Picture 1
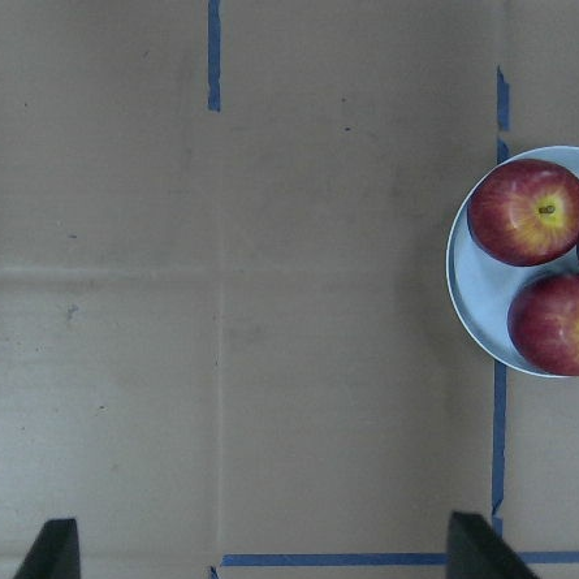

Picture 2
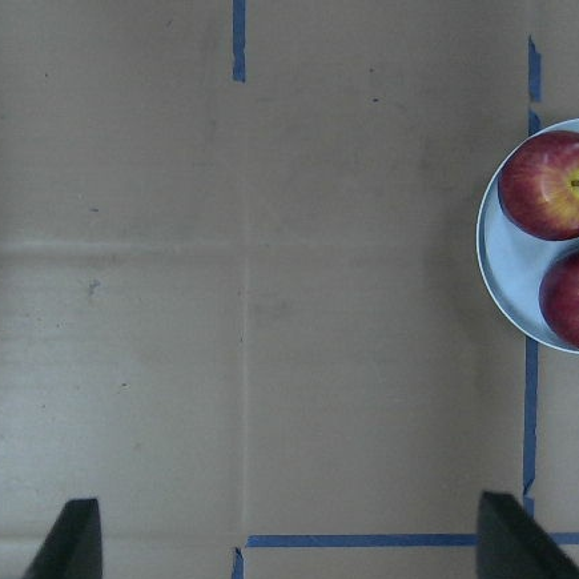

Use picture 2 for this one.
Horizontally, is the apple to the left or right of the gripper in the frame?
right
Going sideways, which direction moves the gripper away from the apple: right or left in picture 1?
left
